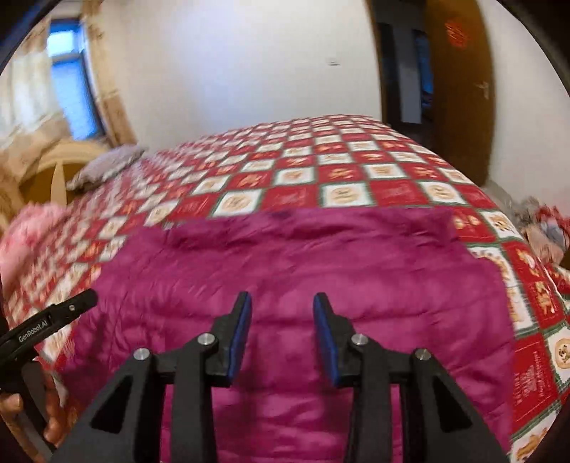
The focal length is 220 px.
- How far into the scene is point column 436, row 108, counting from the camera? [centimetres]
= 166.8
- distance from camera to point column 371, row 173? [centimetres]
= 41.7
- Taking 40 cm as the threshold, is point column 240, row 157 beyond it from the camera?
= yes
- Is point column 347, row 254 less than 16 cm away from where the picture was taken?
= no
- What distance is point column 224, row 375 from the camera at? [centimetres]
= 6.3
